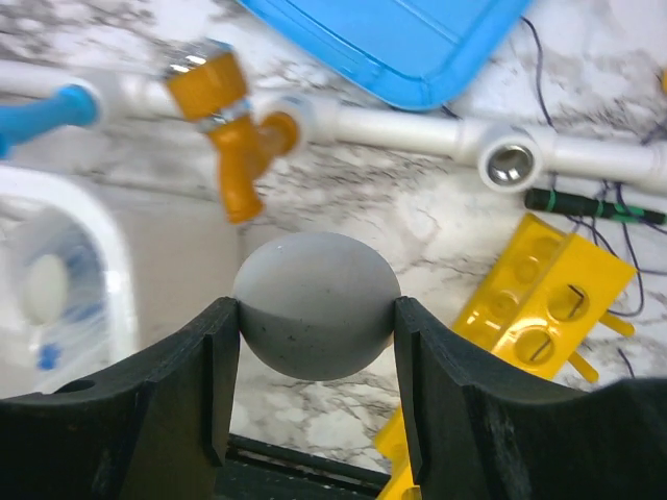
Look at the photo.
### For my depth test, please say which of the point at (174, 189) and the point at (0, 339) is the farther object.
the point at (0, 339)

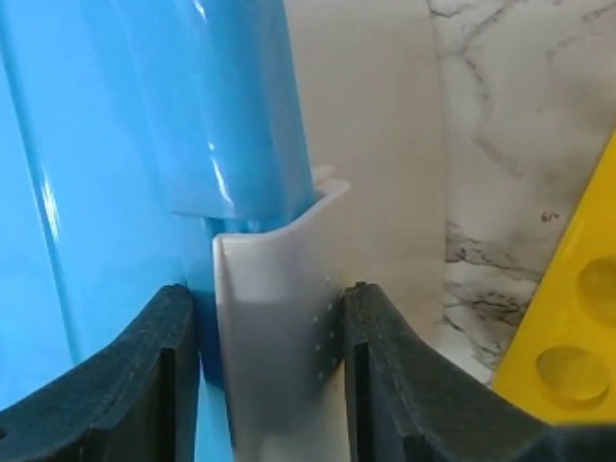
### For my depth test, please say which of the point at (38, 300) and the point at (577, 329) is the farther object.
the point at (577, 329)

